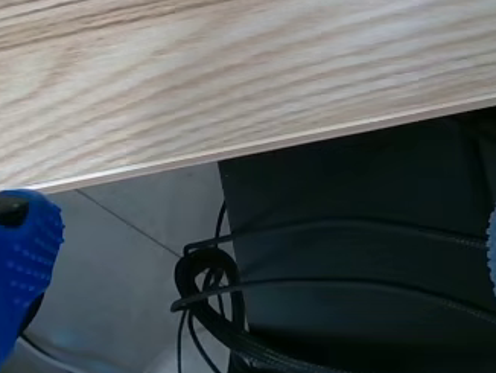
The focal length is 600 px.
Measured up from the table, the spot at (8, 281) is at 5 cm.
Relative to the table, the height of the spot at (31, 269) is 4 cm.
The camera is 14 cm above the table.
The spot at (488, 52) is 0 cm above the table.
